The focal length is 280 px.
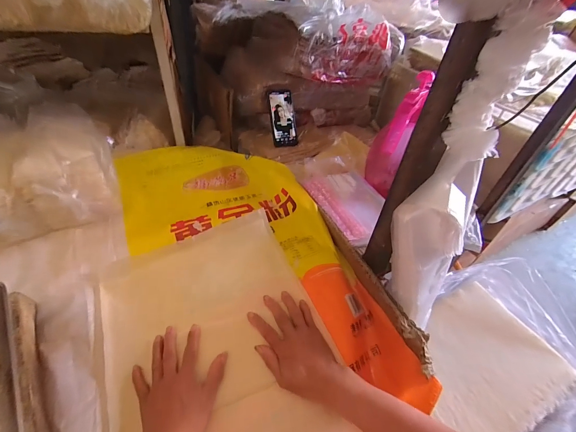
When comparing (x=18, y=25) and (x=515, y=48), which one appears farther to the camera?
(x=18, y=25)

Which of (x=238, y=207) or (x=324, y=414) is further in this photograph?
(x=238, y=207)

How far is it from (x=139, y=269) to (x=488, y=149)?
56.4 cm

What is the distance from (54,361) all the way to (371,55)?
1.015m

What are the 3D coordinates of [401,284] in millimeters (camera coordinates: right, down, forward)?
(166, 101, 405)

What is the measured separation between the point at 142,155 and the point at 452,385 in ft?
3.333

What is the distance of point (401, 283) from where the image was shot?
403 millimetres

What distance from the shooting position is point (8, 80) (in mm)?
902

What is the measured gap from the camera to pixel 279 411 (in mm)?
369

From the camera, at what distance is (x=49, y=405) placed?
1.132 ft

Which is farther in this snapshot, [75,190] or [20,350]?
[75,190]

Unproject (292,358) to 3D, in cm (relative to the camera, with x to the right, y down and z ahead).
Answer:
(0.6, 20.1, 38.8)

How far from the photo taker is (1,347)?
32.1cm

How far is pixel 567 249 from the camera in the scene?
166.8cm

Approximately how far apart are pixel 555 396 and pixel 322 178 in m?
0.811

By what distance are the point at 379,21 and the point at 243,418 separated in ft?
3.245

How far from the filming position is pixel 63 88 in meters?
0.902

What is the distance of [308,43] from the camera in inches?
28.91

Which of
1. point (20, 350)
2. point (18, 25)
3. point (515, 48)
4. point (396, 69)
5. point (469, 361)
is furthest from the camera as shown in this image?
point (396, 69)

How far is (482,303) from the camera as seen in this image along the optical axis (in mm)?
844

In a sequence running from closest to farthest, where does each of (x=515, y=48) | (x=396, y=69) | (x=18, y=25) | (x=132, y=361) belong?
(x=515, y=48) < (x=132, y=361) < (x=18, y=25) < (x=396, y=69)

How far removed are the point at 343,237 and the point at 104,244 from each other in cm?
45.8

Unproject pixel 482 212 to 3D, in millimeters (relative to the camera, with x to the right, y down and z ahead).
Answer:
(493, -8, 701)
